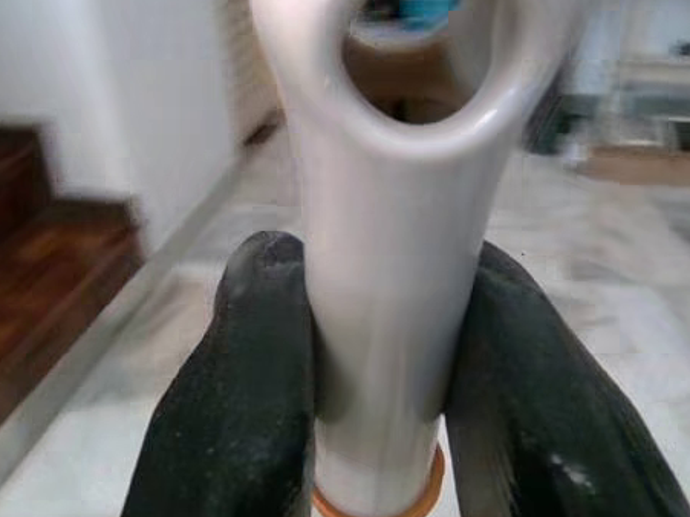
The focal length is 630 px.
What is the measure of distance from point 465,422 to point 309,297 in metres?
0.024

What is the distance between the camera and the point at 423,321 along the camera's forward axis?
73mm

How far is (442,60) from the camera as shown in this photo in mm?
67

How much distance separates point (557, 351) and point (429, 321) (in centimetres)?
1.4

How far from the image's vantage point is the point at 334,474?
9.9 cm

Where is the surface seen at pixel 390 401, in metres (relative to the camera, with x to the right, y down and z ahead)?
(0.006, 0.019, 0.083)

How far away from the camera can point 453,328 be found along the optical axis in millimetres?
77

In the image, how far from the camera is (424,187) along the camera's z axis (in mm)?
61

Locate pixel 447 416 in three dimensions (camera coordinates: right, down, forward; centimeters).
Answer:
(1.4, 2.2, 8.7)

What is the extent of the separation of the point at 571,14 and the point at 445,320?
36 millimetres

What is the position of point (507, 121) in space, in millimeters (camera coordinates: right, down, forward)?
(16, -13, 61)

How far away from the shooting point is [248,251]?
91mm

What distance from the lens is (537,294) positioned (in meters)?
0.080

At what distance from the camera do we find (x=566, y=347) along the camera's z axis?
2.77 inches

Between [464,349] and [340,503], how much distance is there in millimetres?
41

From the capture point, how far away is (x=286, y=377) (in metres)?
0.067

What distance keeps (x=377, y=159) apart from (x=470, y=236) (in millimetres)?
15

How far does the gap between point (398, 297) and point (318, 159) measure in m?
0.018
